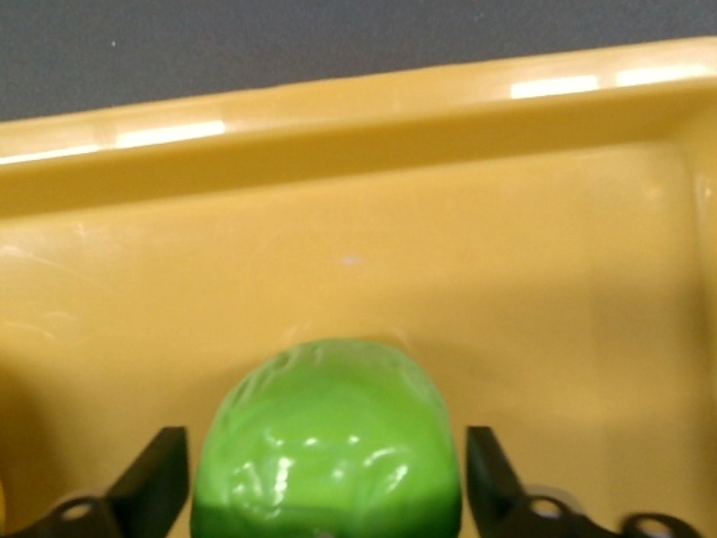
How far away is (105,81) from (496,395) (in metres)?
0.168

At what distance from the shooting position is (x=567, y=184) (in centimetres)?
17.4

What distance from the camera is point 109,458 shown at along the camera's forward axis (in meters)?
0.176

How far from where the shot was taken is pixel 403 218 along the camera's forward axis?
0.174m

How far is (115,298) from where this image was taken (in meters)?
0.174

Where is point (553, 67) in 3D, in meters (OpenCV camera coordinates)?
(0.055, -0.057, 0.147)

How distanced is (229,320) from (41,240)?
0.225 feet

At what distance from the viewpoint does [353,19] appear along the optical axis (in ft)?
0.565

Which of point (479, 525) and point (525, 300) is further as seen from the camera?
point (525, 300)

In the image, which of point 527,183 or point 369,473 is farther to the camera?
point 527,183

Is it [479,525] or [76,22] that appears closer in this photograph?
[479,525]

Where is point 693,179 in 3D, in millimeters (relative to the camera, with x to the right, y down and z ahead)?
(111, -30, 174)

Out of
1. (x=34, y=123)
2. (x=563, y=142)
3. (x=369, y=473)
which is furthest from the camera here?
(x=563, y=142)

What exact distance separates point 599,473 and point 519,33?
15.1 cm

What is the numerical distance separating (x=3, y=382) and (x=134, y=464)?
80 millimetres

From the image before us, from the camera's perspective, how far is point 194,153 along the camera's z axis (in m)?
0.150

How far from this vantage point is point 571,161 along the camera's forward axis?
0.571ft

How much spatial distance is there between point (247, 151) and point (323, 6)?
60 millimetres

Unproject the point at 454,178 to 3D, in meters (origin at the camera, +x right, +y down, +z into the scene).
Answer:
(0.032, -0.030, 0.174)

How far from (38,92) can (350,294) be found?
0.406ft

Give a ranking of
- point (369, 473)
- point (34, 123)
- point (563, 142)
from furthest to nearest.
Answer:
1. point (563, 142)
2. point (34, 123)
3. point (369, 473)

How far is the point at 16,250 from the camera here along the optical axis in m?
0.172

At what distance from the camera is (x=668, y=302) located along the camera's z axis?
176mm
